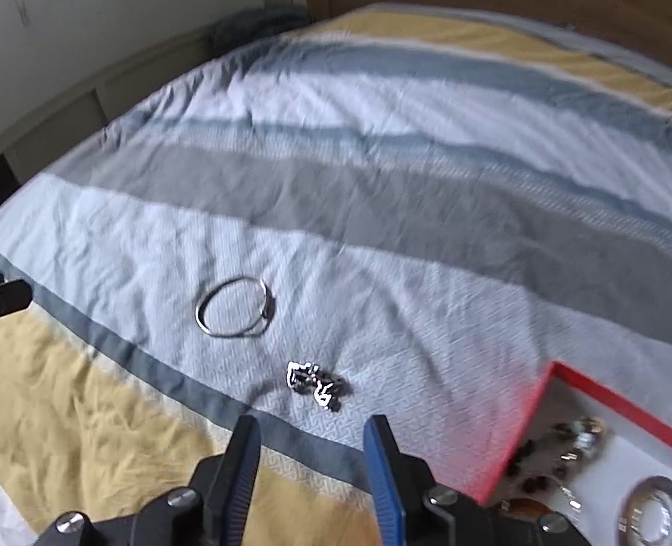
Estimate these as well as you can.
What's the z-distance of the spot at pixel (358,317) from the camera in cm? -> Looks like 29.8 cm.
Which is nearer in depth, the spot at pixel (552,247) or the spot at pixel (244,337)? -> It's the spot at pixel (244,337).
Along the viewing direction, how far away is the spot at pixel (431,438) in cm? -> Around 22.3 cm.
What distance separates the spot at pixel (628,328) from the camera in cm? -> Estimated at 26.6 cm.
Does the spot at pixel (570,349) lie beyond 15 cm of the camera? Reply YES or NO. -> YES
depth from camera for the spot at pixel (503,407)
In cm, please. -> About 23.5 cm from the camera.
